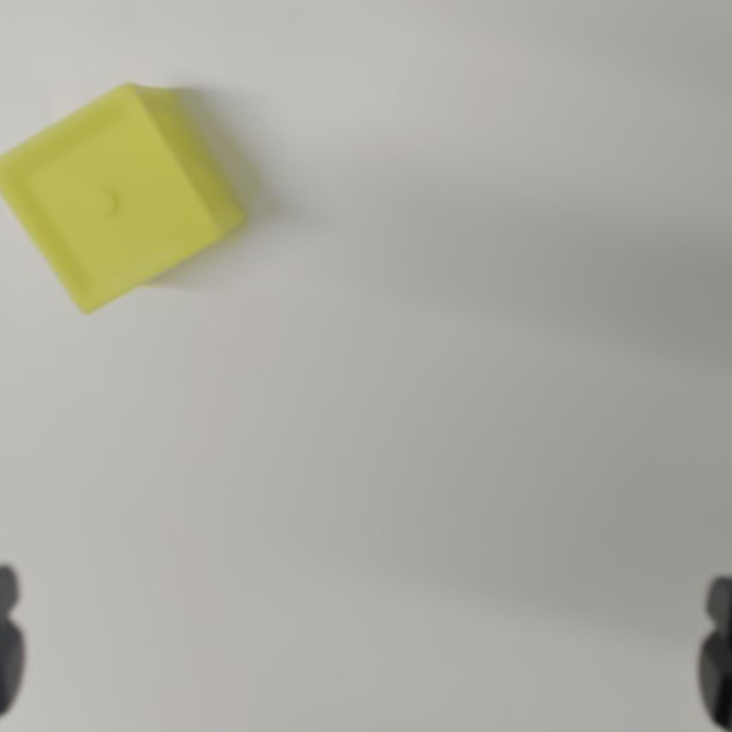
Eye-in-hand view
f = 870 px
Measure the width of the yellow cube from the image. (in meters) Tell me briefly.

roughly 0.067 meters

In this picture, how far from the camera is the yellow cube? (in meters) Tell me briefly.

Depth: 0.279 meters.

